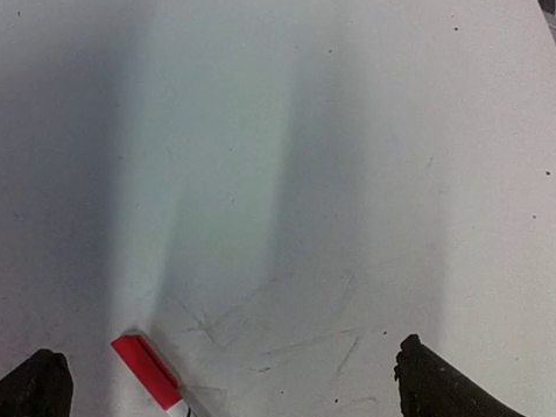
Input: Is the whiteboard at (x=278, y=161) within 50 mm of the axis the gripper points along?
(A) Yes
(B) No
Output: A
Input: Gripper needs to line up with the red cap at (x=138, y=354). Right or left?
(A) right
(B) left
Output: B
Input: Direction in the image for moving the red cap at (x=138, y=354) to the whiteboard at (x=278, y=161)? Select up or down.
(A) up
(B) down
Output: A
